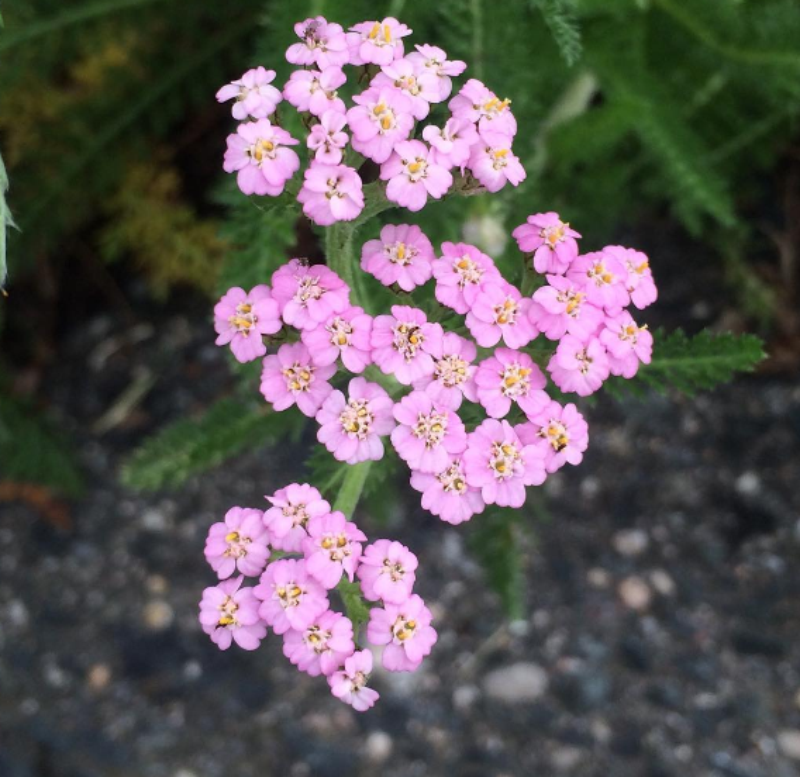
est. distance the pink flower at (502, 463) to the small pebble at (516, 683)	98 mm
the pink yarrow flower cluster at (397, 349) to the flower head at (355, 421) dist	7 mm
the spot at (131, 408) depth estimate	257 mm
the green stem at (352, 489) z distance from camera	146 mm
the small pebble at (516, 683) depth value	226 mm
